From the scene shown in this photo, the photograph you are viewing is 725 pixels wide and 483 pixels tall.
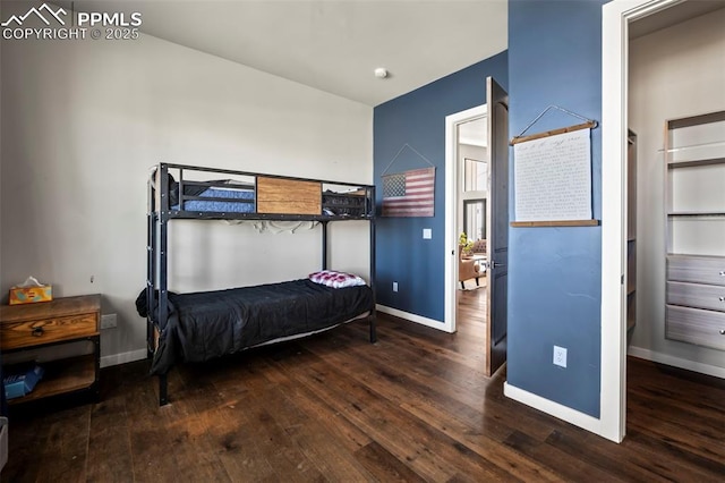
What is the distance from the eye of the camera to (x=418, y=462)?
63.1 inches

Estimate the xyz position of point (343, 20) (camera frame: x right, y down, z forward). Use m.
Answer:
(-0.15, -1.75, 2.60)

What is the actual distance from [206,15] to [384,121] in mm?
2352

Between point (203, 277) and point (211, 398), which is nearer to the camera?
point (211, 398)

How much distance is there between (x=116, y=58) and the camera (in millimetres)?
2662

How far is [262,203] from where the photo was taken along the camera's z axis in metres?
2.54

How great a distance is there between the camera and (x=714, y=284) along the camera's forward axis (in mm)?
2371

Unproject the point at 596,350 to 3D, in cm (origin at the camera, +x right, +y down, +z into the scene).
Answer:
(130, 61, 182)

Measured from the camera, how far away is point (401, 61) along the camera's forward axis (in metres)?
3.25

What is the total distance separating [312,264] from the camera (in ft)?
12.9

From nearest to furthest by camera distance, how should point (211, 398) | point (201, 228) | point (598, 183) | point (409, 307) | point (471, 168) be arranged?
point (598, 183)
point (211, 398)
point (201, 228)
point (409, 307)
point (471, 168)

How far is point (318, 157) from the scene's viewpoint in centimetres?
397

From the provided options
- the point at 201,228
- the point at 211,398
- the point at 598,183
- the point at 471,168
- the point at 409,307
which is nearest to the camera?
the point at 598,183

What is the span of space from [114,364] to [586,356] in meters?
3.42

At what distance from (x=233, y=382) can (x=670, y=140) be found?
13.0 ft

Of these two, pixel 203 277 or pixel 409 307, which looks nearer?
pixel 203 277

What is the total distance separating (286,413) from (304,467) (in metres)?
0.50

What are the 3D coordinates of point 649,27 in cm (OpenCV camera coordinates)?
(237, -176, 270)

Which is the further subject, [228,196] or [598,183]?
[228,196]

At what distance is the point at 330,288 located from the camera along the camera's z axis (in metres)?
3.10

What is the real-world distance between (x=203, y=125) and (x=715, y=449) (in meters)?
4.20

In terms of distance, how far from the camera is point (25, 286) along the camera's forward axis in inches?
91.0

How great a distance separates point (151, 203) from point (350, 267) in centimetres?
235
